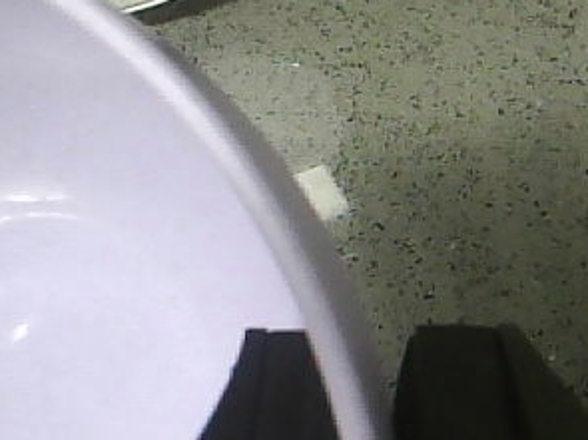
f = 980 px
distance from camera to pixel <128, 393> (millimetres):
160
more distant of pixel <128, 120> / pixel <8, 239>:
pixel <8, 239>
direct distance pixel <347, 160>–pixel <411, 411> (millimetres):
259
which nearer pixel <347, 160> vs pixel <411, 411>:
pixel <411, 411>
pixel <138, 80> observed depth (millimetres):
132
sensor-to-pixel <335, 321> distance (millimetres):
91
